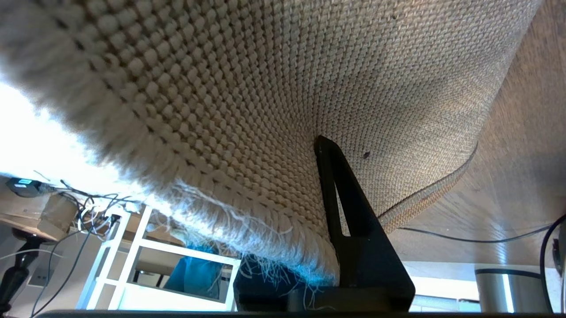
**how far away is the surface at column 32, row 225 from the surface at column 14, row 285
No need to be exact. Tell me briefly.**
Roughly 21in.

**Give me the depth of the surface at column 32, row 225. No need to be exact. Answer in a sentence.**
The surface at column 32, row 225 sits about 41in away.

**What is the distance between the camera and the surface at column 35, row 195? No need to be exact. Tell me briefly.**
Around 40in.

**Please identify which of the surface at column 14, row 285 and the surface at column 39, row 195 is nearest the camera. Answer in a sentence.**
The surface at column 39, row 195 is the nearer one.

